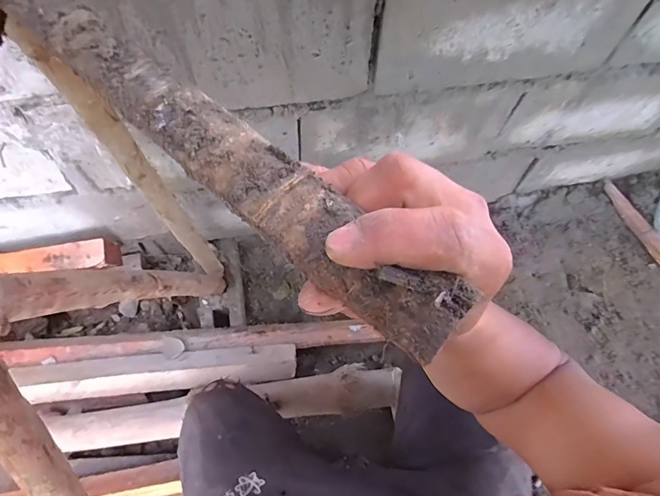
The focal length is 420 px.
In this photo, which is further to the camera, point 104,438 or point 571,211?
point 571,211

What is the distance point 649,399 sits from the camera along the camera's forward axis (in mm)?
897

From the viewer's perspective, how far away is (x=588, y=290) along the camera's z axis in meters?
1.006

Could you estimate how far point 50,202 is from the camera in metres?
0.795

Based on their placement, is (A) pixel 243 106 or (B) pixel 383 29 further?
(A) pixel 243 106

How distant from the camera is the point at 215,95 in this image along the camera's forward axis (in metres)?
0.635

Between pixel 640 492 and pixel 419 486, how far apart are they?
0.985 feet

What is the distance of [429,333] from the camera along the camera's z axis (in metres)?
0.139

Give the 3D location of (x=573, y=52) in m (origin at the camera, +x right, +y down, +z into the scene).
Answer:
(0.384, -0.307, 0.676)

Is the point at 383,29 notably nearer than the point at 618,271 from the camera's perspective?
Yes

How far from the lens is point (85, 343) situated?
86.9 centimetres

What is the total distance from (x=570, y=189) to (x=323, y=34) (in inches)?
32.51

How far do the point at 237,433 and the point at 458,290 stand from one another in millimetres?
545

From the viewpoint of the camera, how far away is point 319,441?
87.6cm

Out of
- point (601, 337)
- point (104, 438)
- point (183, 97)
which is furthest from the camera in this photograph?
point (601, 337)

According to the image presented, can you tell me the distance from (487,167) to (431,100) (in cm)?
29.2

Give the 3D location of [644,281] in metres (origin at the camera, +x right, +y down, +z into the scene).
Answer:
(0.753, 0.080, 0.999)

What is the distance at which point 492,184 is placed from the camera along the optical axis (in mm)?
1019

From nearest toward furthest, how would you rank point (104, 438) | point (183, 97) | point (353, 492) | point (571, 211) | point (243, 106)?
point (183, 97), point (353, 492), point (243, 106), point (104, 438), point (571, 211)

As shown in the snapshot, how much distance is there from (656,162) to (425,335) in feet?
4.105

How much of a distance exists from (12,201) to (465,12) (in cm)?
81.2

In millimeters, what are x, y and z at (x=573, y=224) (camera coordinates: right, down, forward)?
(620, -58, 1070)

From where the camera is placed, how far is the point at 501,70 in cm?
69.0
